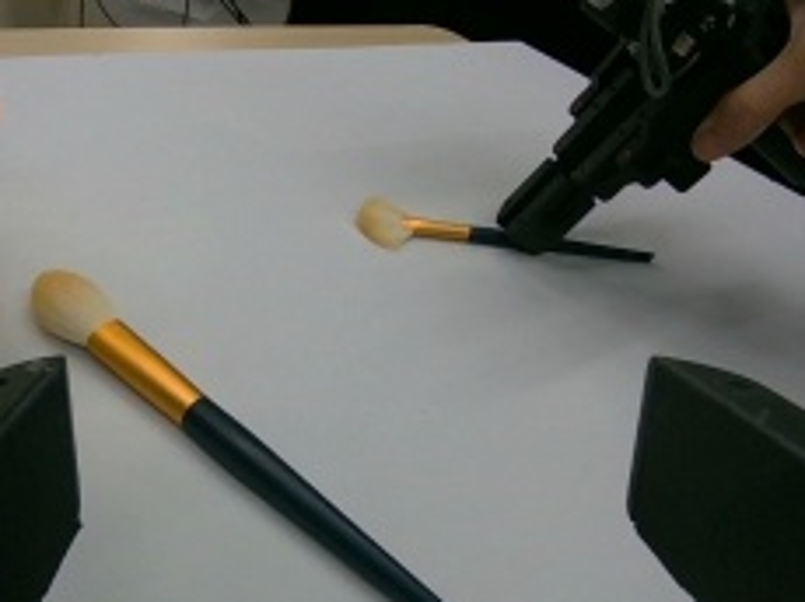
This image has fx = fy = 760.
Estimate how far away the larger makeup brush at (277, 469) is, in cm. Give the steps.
True size ≈ 16.7 cm
Endpoints: (36, 281), (433, 592)
Size in the image = √((433 - 36)² + (592 - 281)²) = 504 px
Depth = focal length × true size / size in the image = 760 × 16.7 / 504 = 25.2 cm
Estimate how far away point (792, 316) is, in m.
0.391
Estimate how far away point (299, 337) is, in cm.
29.8
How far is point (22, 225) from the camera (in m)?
0.316
